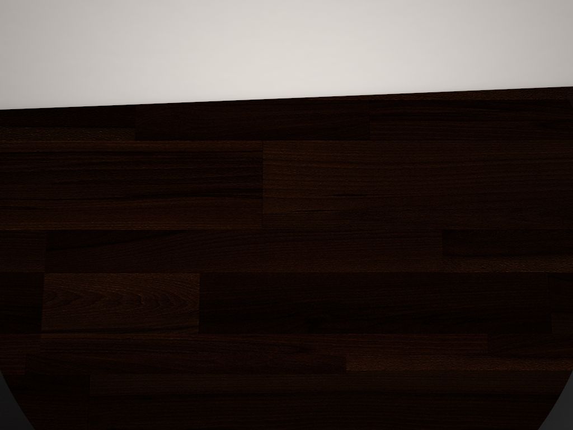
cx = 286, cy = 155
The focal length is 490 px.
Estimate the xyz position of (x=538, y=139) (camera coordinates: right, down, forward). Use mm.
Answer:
(246, -16, 483)

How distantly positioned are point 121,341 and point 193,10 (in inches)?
14.2

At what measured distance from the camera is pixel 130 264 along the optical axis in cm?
47

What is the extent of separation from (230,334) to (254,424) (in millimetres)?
82

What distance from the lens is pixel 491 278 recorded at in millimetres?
466

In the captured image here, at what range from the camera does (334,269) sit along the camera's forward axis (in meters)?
0.47

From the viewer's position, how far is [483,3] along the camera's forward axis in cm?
22

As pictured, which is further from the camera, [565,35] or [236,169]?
[236,169]

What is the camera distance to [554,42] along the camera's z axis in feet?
0.90

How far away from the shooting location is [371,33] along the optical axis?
25 centimetres

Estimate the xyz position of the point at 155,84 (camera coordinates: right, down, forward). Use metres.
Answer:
(-0.09, -0.05, 0.32)

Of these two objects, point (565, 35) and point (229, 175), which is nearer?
point (565, 35)

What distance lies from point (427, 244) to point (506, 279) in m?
0.08

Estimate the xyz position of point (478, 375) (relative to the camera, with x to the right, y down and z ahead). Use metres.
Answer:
(0.18, 0.20, 0.46)

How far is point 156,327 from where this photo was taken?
461mm

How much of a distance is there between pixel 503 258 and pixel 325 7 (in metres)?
0.36

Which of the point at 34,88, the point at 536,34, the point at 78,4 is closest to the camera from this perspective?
the point at 78,4

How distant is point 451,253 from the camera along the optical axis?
469 mm

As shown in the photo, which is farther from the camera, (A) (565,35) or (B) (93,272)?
(B) (93,272)

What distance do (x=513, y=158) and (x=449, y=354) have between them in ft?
0.65

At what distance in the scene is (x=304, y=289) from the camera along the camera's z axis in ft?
1.53

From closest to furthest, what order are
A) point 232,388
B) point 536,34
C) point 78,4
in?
point 78,4 → point 536,34 → point 232,388

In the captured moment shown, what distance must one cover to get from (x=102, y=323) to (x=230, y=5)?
14.5 inches
